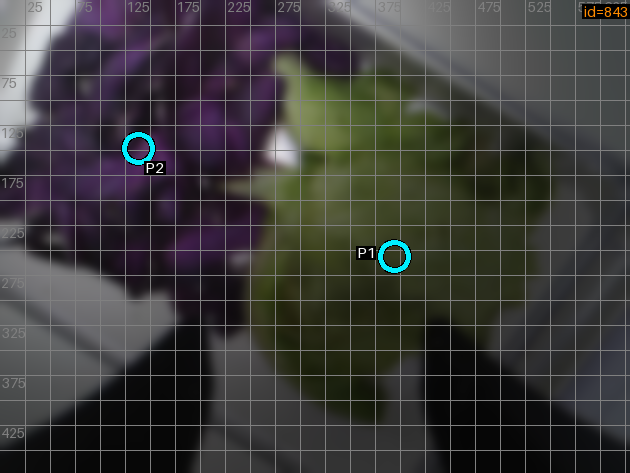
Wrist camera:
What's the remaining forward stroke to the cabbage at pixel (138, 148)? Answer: Around 7 cm.
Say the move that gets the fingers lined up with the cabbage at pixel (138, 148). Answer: Left 6 cm; up 4 cm.
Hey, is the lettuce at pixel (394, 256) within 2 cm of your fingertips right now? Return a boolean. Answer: False
